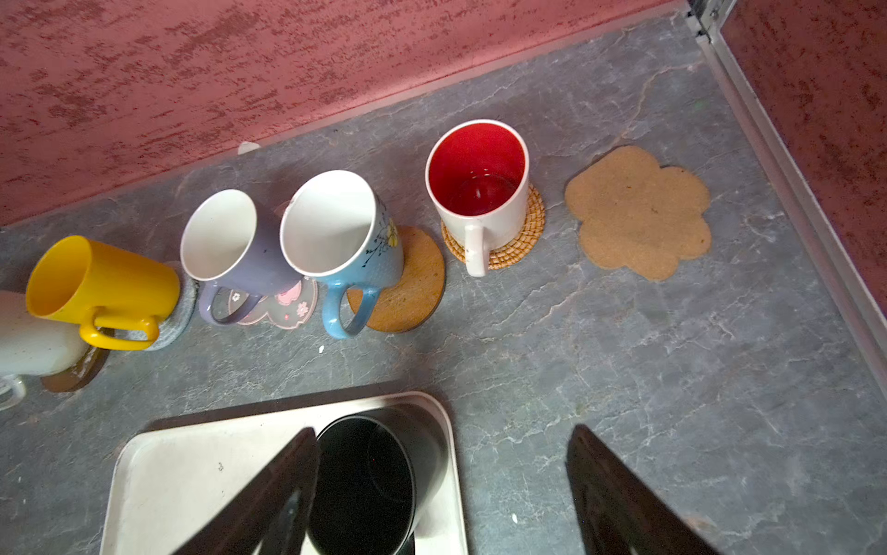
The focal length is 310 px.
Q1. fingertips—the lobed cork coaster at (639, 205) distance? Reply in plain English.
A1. Around 11.6 in, I'd say.

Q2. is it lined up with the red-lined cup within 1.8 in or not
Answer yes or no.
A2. no

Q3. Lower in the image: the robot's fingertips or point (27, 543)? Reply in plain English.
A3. In the image, point (27, 543) appears lower than the robot's fingertips.

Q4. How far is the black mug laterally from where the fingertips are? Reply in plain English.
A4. Approximately 2.0 in left.

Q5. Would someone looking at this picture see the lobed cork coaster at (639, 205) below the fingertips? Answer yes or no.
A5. No.

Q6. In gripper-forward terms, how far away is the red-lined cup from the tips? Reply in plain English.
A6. 9.9 in along the approach axis.

